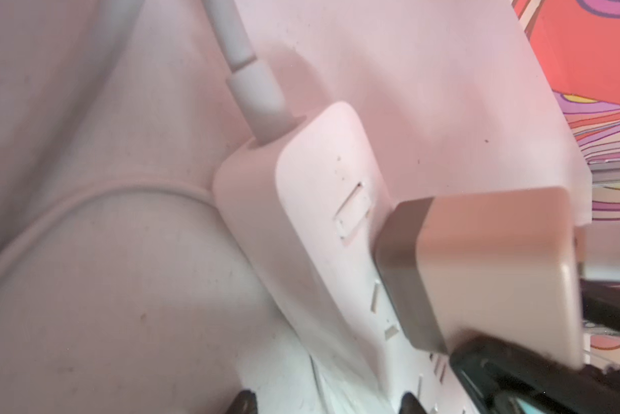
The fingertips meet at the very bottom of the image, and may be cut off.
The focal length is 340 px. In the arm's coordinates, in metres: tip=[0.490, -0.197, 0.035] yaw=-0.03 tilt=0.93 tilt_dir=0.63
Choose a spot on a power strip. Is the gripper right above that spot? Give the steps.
Power strip: at (305, 206)
Where the gripper would land: (282, 391)
Error right in the image ≈ -0.013 m (measured parallel to the ground, though from here the point appears right of the landing spot)
Error up in the image ≈ 0.053 m
Image right, in the arm's axes = (cos(yaw), sin(yaw)) = (cos(-0.03), sin(-0.03)) = (1.000, -0.030)
Image up, in the arm's axes = (-sin(yaw), cos(yaw)) = (0.030, 1.000)
Move = error right × image right + error up × image up = -0.013 × (1.000, -0.030) + 0.053 × (0.030, 1.000) = (-0.011, 0.053) m
New position = tip + move = (0.490, -0.197) + (-0.011, 0.053) = (0.479, -0.144) m
Distance to move = √((-0.011)² + 0.053²) = 0.054 m
Lined up (within 0.02 m)? 0.054 ≥ 0.02, so no
